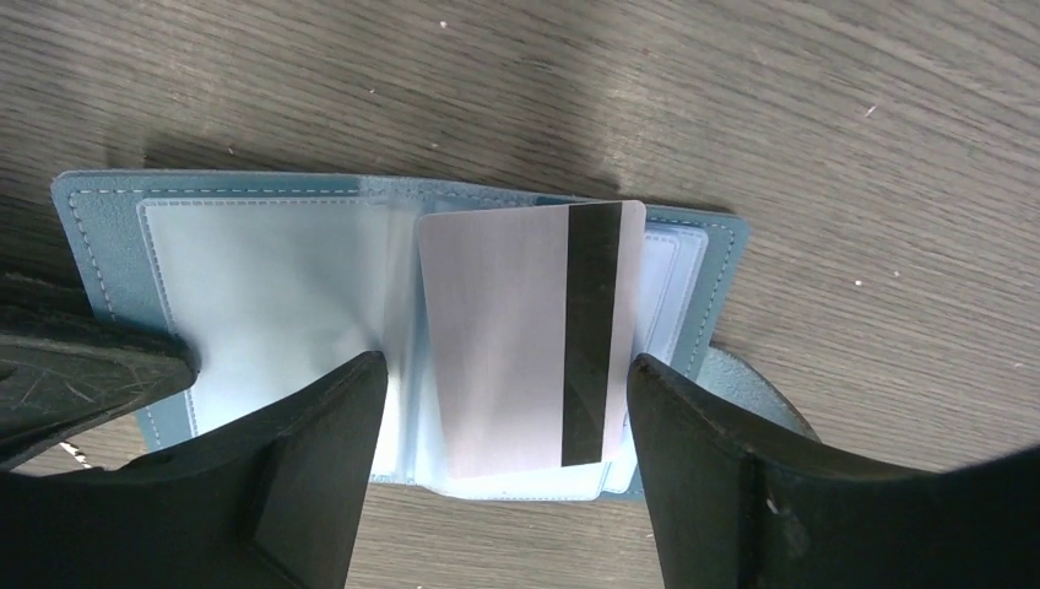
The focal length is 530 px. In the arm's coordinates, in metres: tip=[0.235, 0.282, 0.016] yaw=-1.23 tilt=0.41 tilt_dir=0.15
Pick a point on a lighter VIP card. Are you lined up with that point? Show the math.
Lighter VIP card: at (529, 269)
Spot straight below the gripper: (502, 365)
Offset right in the image ≈ 0.006 m
Offset up in the image ≈ 0.032 m
Image right, in the arm's axes = (cos(yaw), sin(yaw)) = (cos(-1.23), sin(-1.23)) = (0.334, -0.942)
Image up, in the arm's axes = (-sin(yaw), cos(yaw)) = (0.942, 0.334)
Move = offset right · image right + offset up · image up = 0.006 · (0.334, -0.942) + 0.032 · (0.942, 0.334) = (0.032, 0.005) m
Target = tip + move = (0.235, 0.282) + (0.032, 0.005) = (0.267, 0.287) m
Distance to move = √(0.032² + 0.005²) = 0.032 m
Lined up (within 0.02 m)? 0.032 ≥ 0.02, so no
